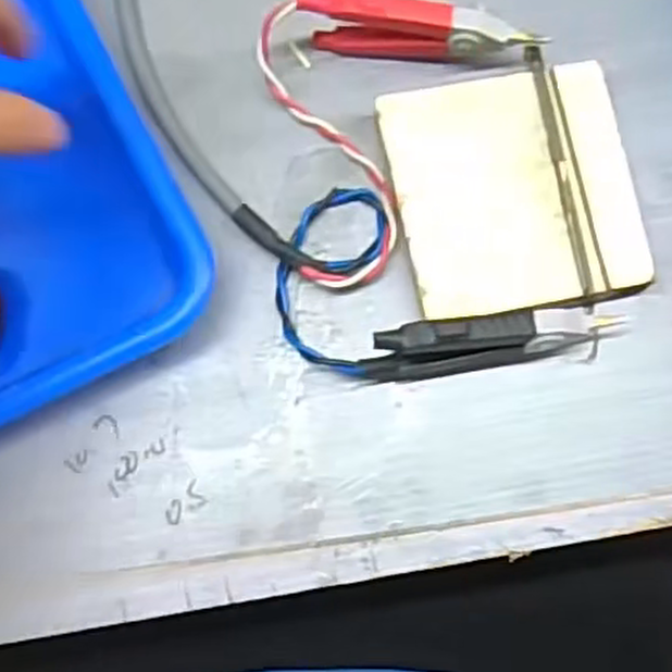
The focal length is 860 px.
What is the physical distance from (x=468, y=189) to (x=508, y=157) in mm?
22

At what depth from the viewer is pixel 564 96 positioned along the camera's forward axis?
344 mm

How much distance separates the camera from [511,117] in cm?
34.6

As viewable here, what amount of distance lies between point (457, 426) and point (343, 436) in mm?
46

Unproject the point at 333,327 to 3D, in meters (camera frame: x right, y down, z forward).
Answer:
(-0.001, -0.003, 0.353)

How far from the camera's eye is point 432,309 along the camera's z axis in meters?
0.333

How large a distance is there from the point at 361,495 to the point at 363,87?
0.173 metres

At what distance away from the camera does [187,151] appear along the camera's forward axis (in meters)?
0.363

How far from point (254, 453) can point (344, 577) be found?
0.197 ft

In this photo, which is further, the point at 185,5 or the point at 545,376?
the point at 185,5

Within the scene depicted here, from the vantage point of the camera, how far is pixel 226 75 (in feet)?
1.230

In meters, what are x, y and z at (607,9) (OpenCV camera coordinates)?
(0.116, -0.139, 0.358)

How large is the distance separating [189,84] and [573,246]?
17.7 cm

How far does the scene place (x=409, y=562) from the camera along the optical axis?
33.5 centimetres

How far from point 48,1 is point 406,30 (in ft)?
0.484

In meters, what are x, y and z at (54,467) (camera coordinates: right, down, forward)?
(-0.111, 0.052, 0.349)

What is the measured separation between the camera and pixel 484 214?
0.340 m

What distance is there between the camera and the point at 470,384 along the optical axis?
344mm

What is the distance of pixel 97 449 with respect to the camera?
35.2cm

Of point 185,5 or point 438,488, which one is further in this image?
point 185,5
